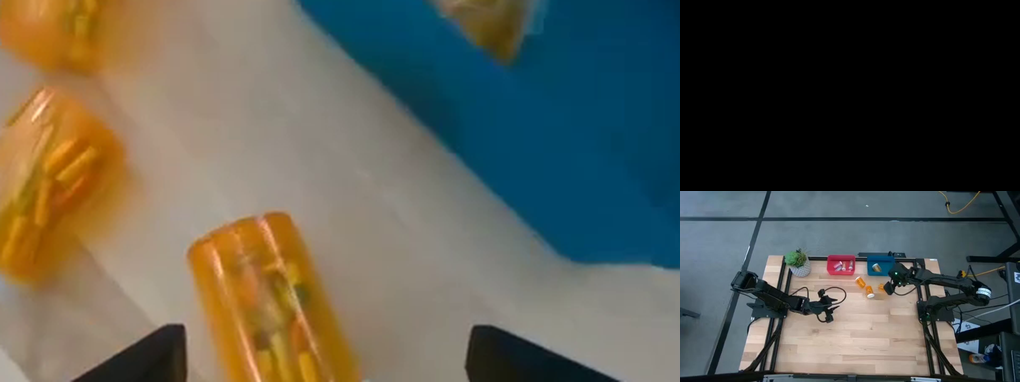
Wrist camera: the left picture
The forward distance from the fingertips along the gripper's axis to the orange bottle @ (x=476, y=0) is 0.112 metres.
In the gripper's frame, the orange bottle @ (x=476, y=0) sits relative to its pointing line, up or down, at 0.077 metres up.
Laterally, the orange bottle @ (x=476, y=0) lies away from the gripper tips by 0.059 metres to the right.
